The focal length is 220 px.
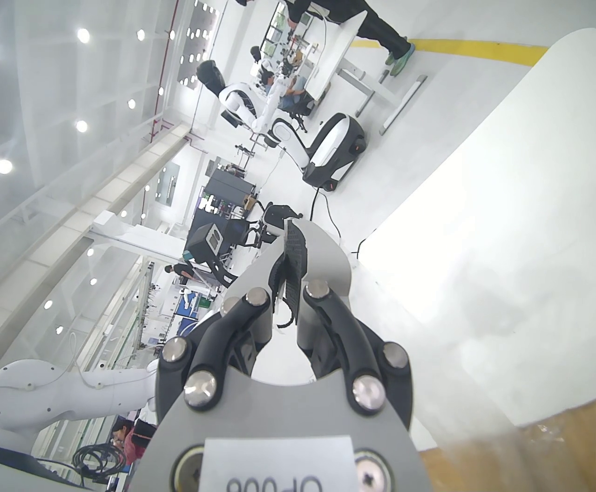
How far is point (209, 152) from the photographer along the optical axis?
6.09 m

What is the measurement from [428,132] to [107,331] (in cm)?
642.9

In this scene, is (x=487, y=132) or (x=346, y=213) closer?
(x=487, y=132)

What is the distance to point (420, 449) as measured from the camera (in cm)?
30.6

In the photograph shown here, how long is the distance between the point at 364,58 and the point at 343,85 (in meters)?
0.40

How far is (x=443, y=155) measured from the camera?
3.794ft

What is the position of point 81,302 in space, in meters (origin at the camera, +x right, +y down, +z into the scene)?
(-4.448, 1.330, 4.512)

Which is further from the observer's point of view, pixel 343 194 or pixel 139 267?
pixel 139 267

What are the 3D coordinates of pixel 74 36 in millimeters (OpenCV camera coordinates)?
(-3312, -3107, 2949)

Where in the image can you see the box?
[535,446]

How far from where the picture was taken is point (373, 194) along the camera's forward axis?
1.60 metres

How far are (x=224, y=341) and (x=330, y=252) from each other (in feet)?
0.19

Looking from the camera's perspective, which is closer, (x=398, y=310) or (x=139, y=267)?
(x=398, y=310)

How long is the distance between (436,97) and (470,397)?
1.67m

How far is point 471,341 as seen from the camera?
30.1 cm

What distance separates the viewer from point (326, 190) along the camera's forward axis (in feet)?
7.06

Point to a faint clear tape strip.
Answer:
(463,392)

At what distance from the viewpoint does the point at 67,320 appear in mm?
4319

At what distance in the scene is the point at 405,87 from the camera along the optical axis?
1639 mm
